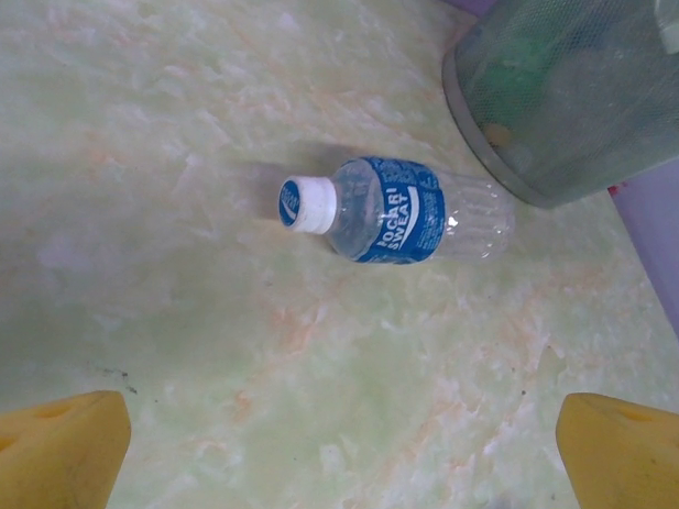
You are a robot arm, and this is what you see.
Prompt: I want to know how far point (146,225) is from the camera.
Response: 21.5 centimetres from the camera.

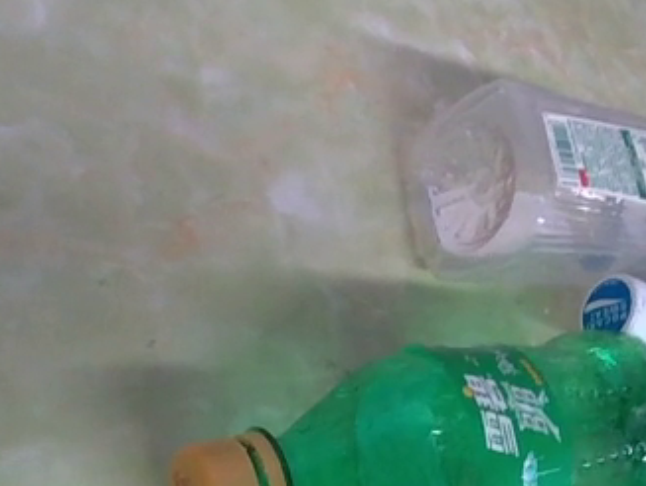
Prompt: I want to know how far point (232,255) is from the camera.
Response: 23.9 centimetres from the camera.

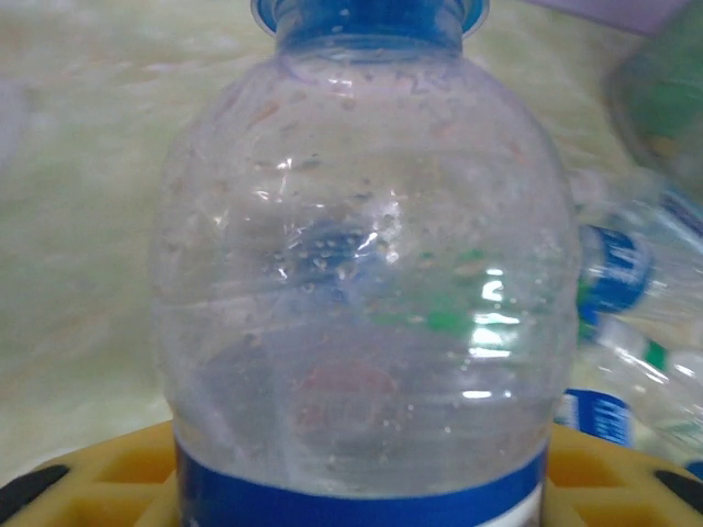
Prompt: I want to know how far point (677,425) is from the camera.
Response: 34.5 centimetres from the camera.

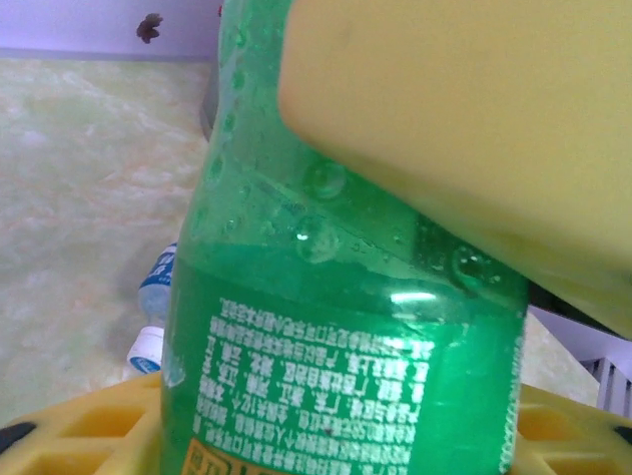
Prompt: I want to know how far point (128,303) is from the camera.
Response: 30.2 centimetres from the camera.

